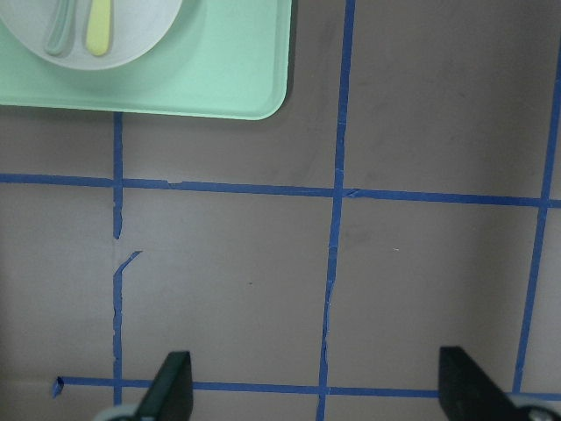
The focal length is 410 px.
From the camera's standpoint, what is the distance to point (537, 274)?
470 millimetres

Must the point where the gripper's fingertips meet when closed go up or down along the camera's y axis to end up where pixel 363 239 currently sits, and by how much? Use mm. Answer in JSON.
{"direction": "up", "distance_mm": 26}

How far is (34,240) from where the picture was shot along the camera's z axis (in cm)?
45.2

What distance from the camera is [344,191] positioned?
453mm

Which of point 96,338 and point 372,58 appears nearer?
point 372,58

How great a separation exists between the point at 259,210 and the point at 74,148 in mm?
212

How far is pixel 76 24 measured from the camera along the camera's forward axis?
0.42 m

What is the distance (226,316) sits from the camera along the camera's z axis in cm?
46.8

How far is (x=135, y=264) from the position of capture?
458mm

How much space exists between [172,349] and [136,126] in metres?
0.26

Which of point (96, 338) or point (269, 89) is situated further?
point (96, 338)

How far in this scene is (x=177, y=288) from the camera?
462mm

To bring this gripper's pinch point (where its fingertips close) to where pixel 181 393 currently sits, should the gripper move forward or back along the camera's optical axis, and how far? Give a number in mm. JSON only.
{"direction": "back", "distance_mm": 28}

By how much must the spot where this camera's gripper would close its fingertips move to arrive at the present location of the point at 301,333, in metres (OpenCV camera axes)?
(0.011, 0.083, 0.312)

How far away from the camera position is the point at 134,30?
1.389 feet

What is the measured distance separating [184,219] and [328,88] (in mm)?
213

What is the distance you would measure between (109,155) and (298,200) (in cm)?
21.3

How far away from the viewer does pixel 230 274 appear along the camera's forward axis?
46.2cm

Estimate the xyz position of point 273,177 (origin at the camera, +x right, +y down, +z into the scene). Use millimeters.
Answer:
(-9, -38, 449)

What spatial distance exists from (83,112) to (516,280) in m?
0.52

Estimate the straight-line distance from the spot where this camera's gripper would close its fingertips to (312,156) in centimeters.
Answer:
31.1

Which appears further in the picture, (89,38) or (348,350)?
(348,350)

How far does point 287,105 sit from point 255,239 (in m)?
0.15

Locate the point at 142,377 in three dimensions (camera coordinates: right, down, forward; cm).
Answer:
(-16.3, 19.3, 47.4)

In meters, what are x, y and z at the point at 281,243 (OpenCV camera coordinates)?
(0.000, 0.035, 0.459)
